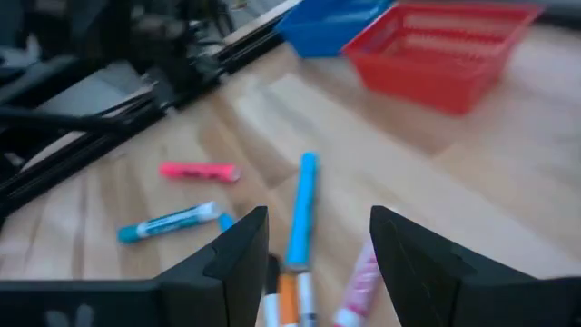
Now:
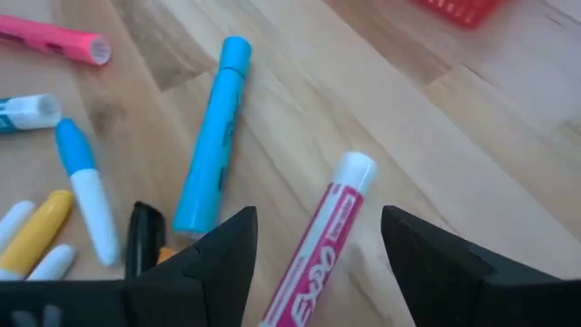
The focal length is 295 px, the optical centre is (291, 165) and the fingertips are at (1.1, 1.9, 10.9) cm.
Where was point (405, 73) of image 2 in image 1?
[417, 154]
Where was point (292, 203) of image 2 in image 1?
[351, 243]
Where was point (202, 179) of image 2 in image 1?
[299, 233]
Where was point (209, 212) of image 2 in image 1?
[303, 249]
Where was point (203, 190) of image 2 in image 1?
[300, 237]
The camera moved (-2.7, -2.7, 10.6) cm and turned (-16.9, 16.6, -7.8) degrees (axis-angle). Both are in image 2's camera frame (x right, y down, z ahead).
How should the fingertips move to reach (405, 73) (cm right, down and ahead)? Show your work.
In image 1: (417, 154)
Lens distortion: small
Corrected for the turn = (417, 154) rotated by (16.9, -16.6, 7.8) degrees = (334, 79)
Shift in x = 334 − 405 = -71 px
Pixels from centre = 334 − 291 = 43 px
Depth = (focal length × move right − pixels from centre × move ahead) / shift = (295 × (-2.7) − 43 × 10.6) / (-71) = (-796.5 − 455.8) / (-71) = -1252.3 / (-71) = 17.6 cm
Right of the camera = (x − centre x) × depth / focal length = (405 − 291) × 17.6 / 295 = 6.8 cm
Down from the camera = (y − centre y) × depth / focal length = (73 − 165) × 17.6 / 295 = -5.5 cm
From the fingertips = (right, down, depth) − fingertips = (6.8, -5.5, 17.6) − (1.1, 1.9, 10.9) = (5.7, -7.4, 6.7) cm
Is that point where the fingertips would close? no
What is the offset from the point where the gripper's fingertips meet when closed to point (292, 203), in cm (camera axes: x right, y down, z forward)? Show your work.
In image 1: (351, 243)
Lens distortion: small
Corrected for the turn = (351, 243) rotated by (16.9, -16.6, 7.8) degrees = (259, 155)
Shift in y = 155 − 203 = -48 px
Pixels from centre = 155 − 165 = -10 px
Depth = (focal length × move down − pixels from centre × move ahead) / shift = (295 × (-2.7) − (-10) × 10.6) / (-48) = (-796.5 − (-106)) / (-48) = -690.5 / (-48) = 14.4 cm
Right of the camera = (x − centre x) × depth / focal length = (292 − 291) × 14.4 / 295 = 0.0 cm
Down from the camera = (y − centre y) × depth / focal length = (203 − 165) × 14.4 / 295 = 1.9 cm
From the fingertips = (right, down, depth) − fingertips = (0.0, 1.9, 14.4) − (1.1, 1.9, 10.9) = (-1.1, 0.0, 3.5) cm
Is that point where the fingertips would close? no
